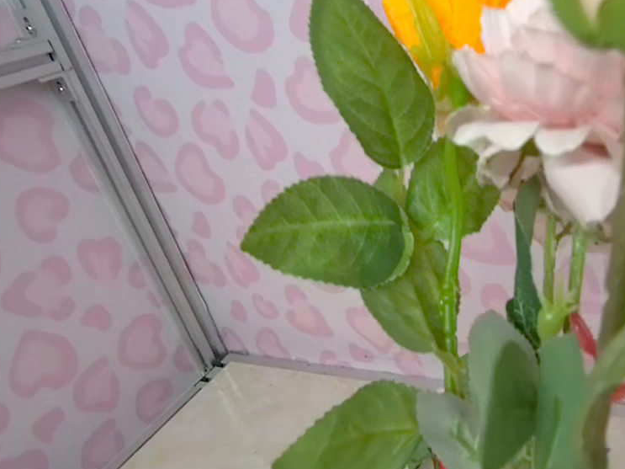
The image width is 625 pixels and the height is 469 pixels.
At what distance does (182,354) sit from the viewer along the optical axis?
898 mm

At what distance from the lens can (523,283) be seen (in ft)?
0.450

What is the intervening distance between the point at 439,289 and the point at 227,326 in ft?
2.368

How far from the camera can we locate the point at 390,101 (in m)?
0.188

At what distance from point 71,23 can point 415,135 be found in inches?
25.85

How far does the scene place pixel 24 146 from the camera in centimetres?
75.6

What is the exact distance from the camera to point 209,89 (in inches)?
27.16

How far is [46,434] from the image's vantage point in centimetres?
76.6

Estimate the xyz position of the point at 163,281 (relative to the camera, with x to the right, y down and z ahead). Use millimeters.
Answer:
(-183, 65, 859)

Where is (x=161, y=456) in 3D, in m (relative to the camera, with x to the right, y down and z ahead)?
(-0.162, 0.244, 0.719)

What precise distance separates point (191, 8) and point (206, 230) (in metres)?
0.255

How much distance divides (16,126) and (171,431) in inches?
14.00

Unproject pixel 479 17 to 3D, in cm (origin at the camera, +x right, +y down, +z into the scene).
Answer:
(5.7, -6.9, 19.1)

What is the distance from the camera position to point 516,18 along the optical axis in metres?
0.130

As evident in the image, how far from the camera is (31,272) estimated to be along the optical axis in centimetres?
75.9

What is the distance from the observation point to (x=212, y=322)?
0.893 m

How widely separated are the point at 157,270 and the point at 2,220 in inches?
6.90
